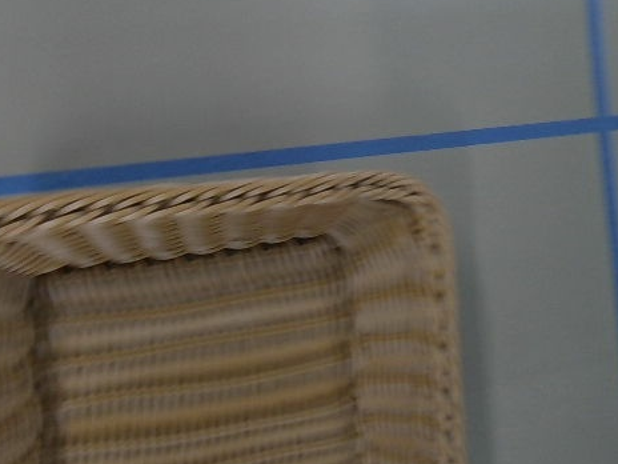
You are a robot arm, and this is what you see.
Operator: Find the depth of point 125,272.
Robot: ~13.0 inches
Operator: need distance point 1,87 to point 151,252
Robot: ~4.7 inches
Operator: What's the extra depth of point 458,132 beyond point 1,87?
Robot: ~2.6 inches
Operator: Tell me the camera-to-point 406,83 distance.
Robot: ~15.1 inches
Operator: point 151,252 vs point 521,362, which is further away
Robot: point 521,362
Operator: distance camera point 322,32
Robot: ~14.6 inches
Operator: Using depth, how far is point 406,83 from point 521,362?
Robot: ~7.6 inches
